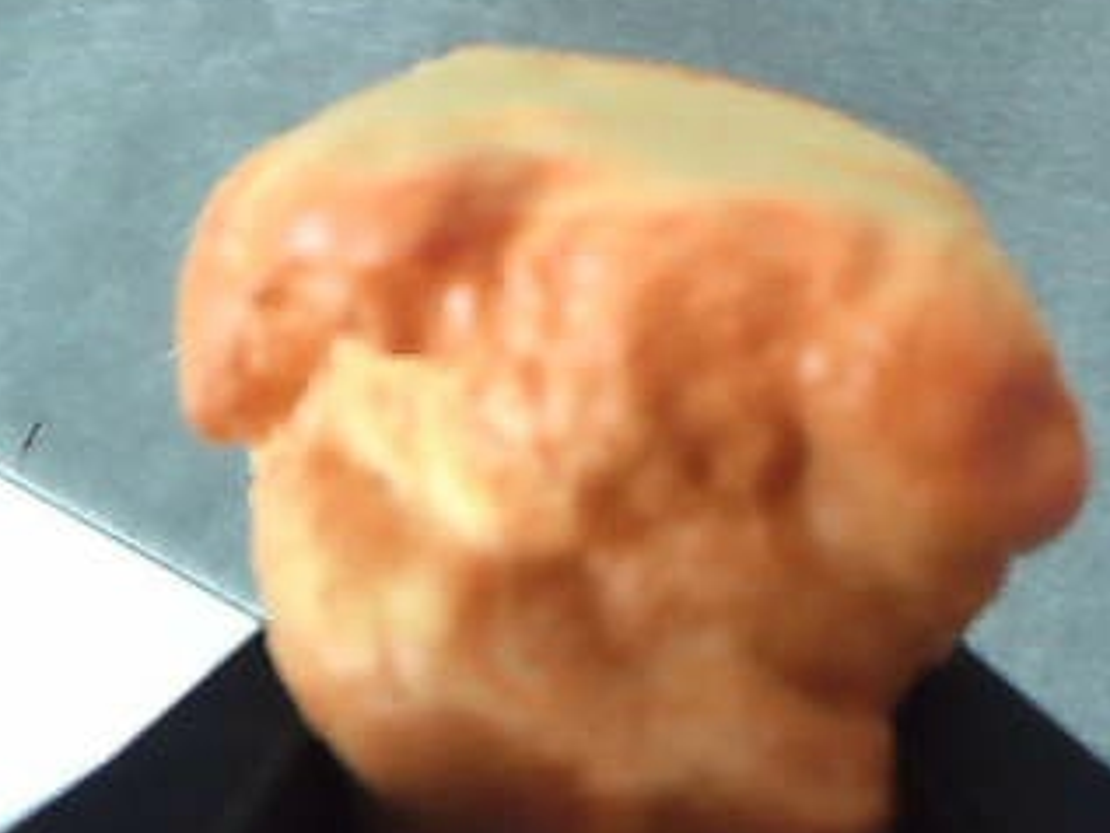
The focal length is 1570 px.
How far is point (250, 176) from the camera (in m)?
0.088
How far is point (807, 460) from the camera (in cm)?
7.9
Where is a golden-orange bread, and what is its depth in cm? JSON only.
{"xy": [632, 481], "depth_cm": 7.7}
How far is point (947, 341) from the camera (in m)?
0.079
